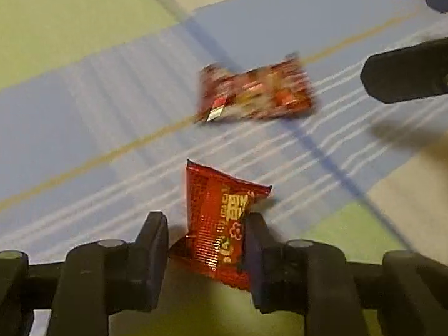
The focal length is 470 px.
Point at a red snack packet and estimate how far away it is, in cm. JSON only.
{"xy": [220, 230], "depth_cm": 15.7}
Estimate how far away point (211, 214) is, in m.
0.161
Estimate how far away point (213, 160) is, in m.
0.204
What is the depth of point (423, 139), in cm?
20.7
